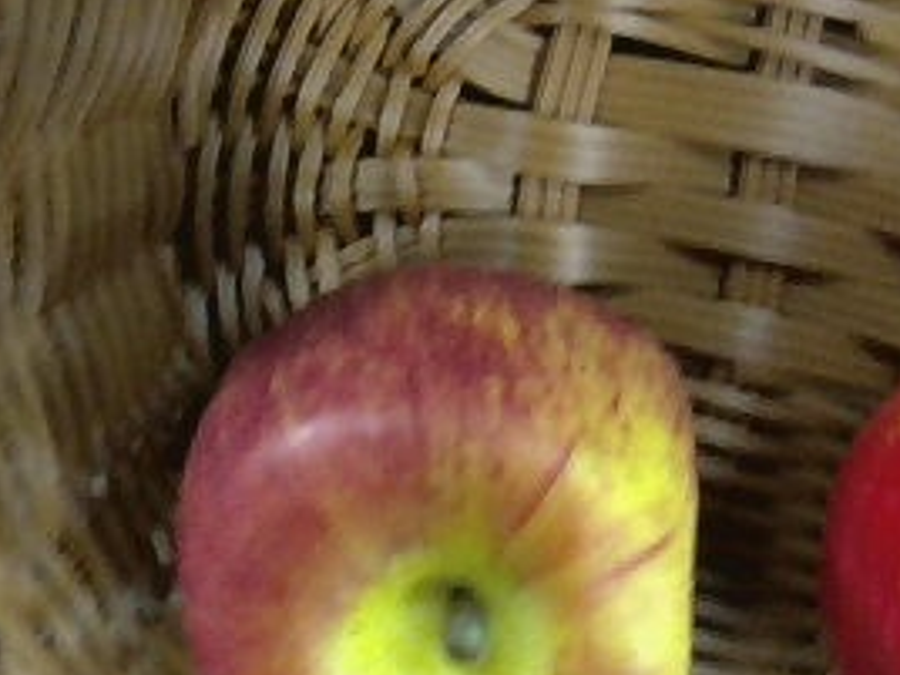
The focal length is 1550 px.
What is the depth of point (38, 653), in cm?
19.7
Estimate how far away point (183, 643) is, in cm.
22.3
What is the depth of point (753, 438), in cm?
24.5
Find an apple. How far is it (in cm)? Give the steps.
Pixel: (441, 475)
Opposite edges: (175, 538), (688, 562)
Span in the image = √((688 - 175)² + (562 - 538)²) = 514 px
Real span ≈ 6.2 cm
Depth = focal length · real span / span in the image = 1550 · 6.2 / 514 = 18.7 cm
